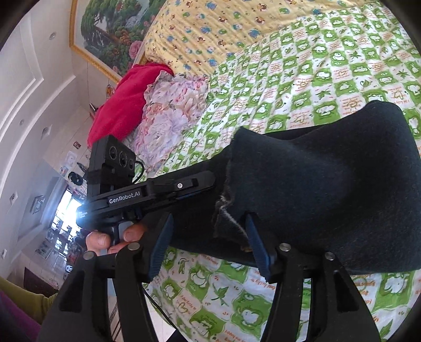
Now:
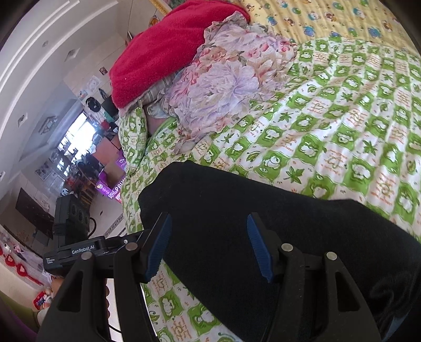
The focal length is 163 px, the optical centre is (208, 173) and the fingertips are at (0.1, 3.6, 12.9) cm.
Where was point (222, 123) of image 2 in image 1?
[169, 153]
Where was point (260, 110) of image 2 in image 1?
[188, 134]
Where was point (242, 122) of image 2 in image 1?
[179, 147]
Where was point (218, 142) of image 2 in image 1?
[167, 165]
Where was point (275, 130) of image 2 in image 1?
[196, 141]
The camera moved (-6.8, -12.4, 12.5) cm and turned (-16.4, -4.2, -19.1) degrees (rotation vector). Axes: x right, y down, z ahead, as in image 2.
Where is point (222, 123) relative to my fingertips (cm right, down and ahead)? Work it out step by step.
In image 1: (169, 153)
Lens distortion: small
With the camera's turn undone = (169, 153) rotated by (16.4, 4.2, 19.1) degrees = (196, 93)
Shift in y = 93 - 123 = -30 px
Pixels from centre = 93 - 173 = -80 px
Depth = (focal length × move down - pixels from centre × move ahead) / shift = (163 × (-12.4) - (-80) × 12.5) / (-30) = (-2021.2 - (-1000)) / (-30) = -1021.2 / (-30) = 34.0 cm
Right of the camera ≈ 3.0 cm
Down from the camera ≈ -10.9 cm
Offset = (right, down, depth) - fingertips = (3.0, -10.9, 34.0) - (0.1, 3.6, 12.9) = (2.9, -14.5, 21.1) cm
Is that point where the fingertips would close? no
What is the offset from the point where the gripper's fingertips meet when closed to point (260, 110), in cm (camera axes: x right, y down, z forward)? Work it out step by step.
In image 1: (188, 134)
Lens distortion: too large to triangulate
Estimated depth ≈ 29.7 cm
Right of the camera ≈ 10.4 cm
Down from the camera ≈ -12.7 cm
Offset = (right, down, depth) - fingertips = (10.4, -12.7, 29.7) - (0.1, 3.6, 12.9) = (10.3, -16.3, 16.8) cm
Is that point where the fingertips would close? no
